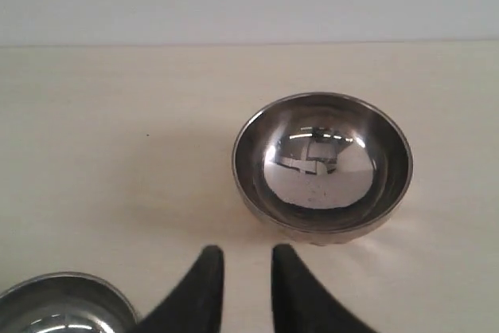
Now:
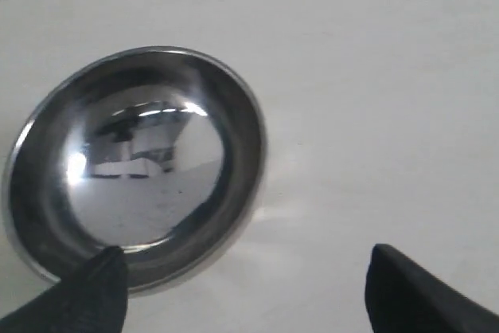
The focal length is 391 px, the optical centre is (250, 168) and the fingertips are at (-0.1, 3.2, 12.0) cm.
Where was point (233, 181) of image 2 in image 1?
[377, 196]
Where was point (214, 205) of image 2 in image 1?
[359, 206]
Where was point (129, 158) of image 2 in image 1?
[306, 159]
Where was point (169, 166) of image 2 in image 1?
[332, 168]
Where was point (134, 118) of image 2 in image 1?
[314, 135]
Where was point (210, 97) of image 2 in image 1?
[371, 135]
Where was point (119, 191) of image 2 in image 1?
[295, 178]
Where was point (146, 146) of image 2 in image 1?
[318, 154]
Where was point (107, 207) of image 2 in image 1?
[285, 185]
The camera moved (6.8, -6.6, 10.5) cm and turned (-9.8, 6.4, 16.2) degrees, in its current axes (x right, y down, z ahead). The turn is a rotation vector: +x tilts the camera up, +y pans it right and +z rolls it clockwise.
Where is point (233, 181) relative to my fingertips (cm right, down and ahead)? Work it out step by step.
In image 1: (377, 196)
Lens distortion: small
Without the rotation = (377, 196) rotated by (9.8, -6.4, -16.2) degrees = (325, 100)
Disparity in x = 325 − 233 = 92 px
Pixels from centre = 325 − 250 = 75 px
Depth = (focal length × move right − pixels from centre × move ahead) / disparity = (391 × 6.8 − 75 × 10.5) / 92 = (2658.8 − 787.5) / 92 = 1871.3 / 92 = 20.3 cm
Right of the camera = (x − centre x) × depth / focal length = (233 − 250) × 20.3 / 391 = -0.9 cm
Down from the camera = (y − centre y) × depth / focal length = (181 − 168) × 20.3 / 391 = 0.7 cm
From the fingertips = (right, down, depth) − fingertips = (-0.9, 0.7, 20.3) − (-0.1, 3.2, 12.0) = (-0.8, -2.5, 8.3) cm
Is that point where the fingertips would close? no
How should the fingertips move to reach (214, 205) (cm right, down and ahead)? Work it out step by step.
In image 1: (359, 206)
Lens distortion: small
Without the rotation = (359, 206) rotated by (9.8, -6.4, -16.2) degrees = (311, 114)
Disparity in x = 311 − 214 = 97 px
Pixels from centre = 311 − 250 = 61 px
Depth = (focal length × move right − pixels from centre × move ahead) / disparity = (391 × 6.8 − 61 × 10.5) / 97 = (2658.8 − 640.5) / 97 = 2018.3 / 97 = 20.8 cm
Right of the camera = (x − centre x) × depth / focal length = (214 − 250) × 20.8 / 391 = -1.9 cm
Down from the camera = (y − centre y) × depth / focal length = (205 − 168) × 20.8 / 391 = 2.0 cm
From the fingertips = (right, down, depth) − fingertips = (-1.9, 2.0, 20.8) − (-0.1, 3.2, 12.0) = (-1.8, -1.2, 8.8) cm
Is that point where the fingertips would close? no
